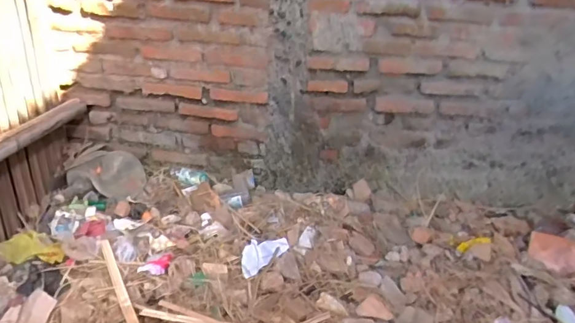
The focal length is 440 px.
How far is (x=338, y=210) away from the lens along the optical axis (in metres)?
1.507

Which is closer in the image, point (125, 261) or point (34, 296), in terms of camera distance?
point (34, 296)

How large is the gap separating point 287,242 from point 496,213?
2.749ft

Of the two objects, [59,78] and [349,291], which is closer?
[349,291]

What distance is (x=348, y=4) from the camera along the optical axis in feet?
4.632

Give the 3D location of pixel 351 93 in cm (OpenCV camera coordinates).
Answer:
(22.6, -24.1, 153.9)

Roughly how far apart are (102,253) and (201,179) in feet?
1.490

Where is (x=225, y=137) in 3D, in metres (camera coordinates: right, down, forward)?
(-0.225, -0.087, 1.575)

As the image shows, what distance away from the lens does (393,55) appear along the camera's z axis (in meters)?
1.498

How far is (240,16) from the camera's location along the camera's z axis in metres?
1.415

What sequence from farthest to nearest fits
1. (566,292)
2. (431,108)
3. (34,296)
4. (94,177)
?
1. (431,108)
2. (94,177)
3. (566,292)
4. (34,296)

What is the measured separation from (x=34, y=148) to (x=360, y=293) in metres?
1.066

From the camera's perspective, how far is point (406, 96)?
155.2cm

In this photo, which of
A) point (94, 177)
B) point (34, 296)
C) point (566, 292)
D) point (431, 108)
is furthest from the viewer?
point (431, 108)

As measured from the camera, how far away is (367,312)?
3.577 feet

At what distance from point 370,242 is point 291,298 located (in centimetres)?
33.0

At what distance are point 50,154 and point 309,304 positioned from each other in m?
0.981

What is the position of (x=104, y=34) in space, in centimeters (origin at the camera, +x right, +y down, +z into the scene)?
(-61.5, -42.7, 147.1)

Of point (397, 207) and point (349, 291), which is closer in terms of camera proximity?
point (349, 291)

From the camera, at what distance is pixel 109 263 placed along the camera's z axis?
3.886 ft

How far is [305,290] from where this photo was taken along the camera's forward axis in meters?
1.188

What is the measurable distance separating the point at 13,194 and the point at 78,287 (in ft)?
1.217

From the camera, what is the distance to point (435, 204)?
1590 mm
